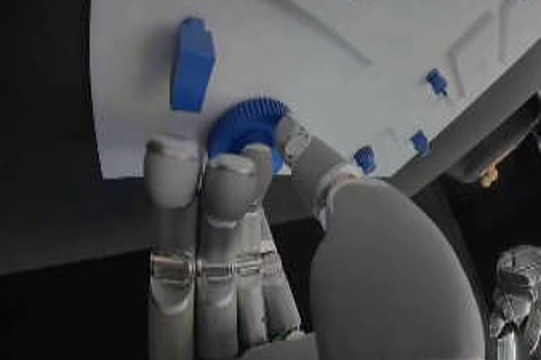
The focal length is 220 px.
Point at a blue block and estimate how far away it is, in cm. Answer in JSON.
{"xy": [191, 64], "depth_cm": 5.8}
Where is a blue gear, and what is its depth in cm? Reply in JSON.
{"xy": [247, 124], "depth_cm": 11.3}
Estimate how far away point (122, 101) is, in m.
0.075
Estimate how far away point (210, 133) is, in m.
0.120
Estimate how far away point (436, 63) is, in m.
0.148
